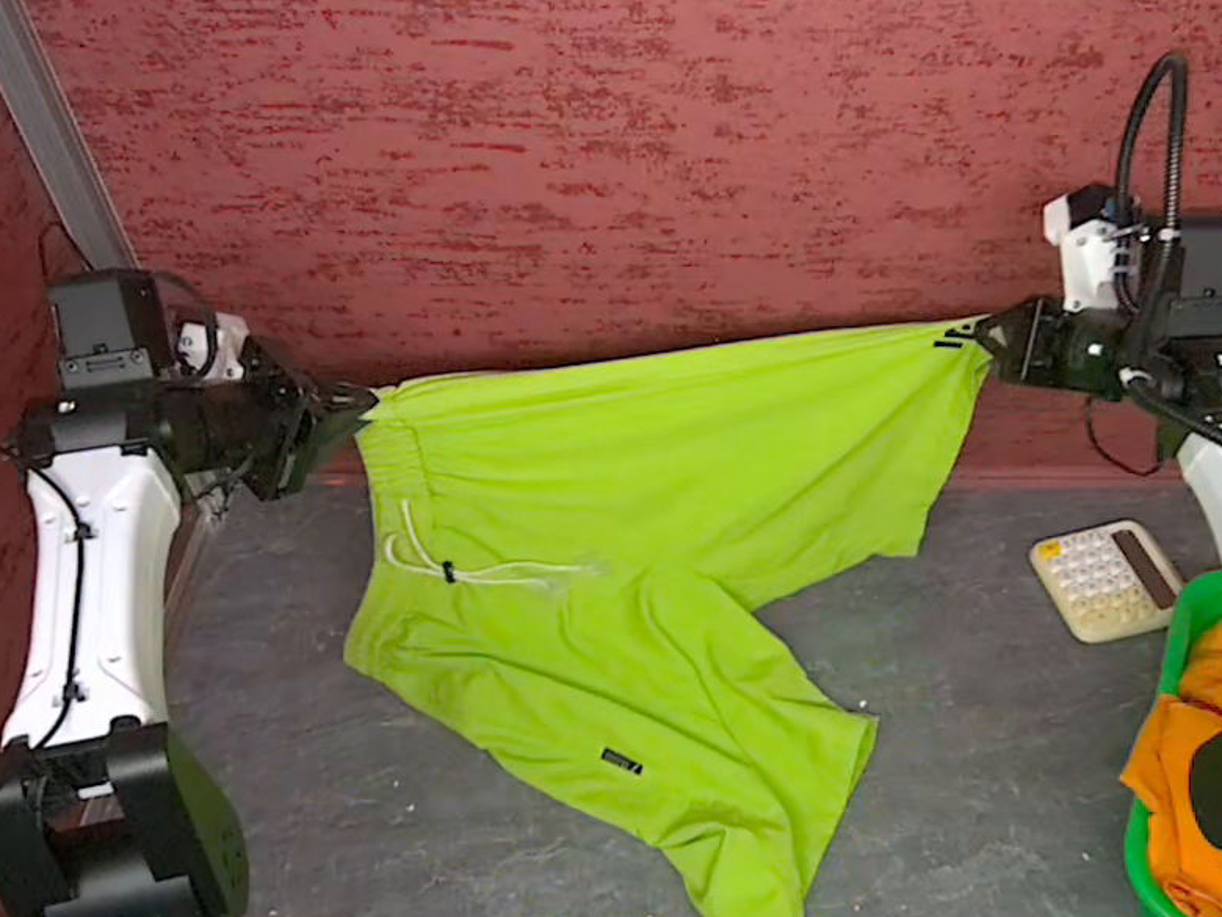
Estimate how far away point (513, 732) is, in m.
1.029
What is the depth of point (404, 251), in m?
1.058
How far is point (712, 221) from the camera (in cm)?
102.7
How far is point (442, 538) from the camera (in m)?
1.000
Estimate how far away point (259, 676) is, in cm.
107.5
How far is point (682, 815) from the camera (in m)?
0.974
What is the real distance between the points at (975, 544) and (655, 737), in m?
0.431
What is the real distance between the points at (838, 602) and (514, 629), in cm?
32.4
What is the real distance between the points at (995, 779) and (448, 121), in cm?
74.4
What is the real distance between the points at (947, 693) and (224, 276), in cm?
79.8
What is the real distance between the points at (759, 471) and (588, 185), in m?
0.297
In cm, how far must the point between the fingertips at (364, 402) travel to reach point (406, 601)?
22.7
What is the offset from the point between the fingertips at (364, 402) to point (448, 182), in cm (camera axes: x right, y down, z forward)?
3.5, -21.5, 13.1
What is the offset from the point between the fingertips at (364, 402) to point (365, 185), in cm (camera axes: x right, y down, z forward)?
-4.1, -21.5, 13.9
